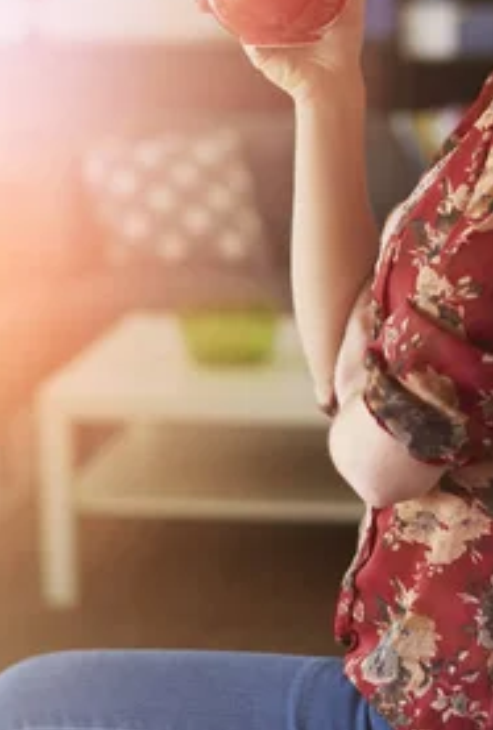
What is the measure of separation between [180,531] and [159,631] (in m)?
0.62

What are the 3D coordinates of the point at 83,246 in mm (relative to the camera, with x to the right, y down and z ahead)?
(-401, -292, 4834)

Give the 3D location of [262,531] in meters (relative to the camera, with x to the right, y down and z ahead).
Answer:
(0.03, 0.33, 3.95)

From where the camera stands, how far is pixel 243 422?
3.64 metres

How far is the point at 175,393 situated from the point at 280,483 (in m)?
0.27

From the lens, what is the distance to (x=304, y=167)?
1.45m

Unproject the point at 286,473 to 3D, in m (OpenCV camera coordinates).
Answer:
(0.07, 0.20, 3.63)

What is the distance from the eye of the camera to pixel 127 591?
3567 mm

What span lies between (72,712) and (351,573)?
0.24 m

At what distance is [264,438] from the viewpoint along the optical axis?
153 inches

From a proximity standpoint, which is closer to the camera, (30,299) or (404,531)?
(404,531)

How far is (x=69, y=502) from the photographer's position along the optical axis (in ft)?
11.5

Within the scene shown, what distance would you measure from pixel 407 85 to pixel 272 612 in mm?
2862

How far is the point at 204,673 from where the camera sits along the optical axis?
142cm

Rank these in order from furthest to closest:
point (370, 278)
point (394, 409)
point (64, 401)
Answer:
point (64, 401) → point (370, 278) → point (394, 409)

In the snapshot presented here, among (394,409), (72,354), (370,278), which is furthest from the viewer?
(72,354)

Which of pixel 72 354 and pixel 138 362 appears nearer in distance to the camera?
pixel 138 362

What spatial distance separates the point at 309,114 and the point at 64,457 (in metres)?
2.12

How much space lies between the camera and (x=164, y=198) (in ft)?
15.6

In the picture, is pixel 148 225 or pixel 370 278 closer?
pixel 370 278

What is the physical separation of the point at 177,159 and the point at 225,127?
18 centimetres

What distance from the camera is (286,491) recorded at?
139 inches

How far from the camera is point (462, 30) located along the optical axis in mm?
5892
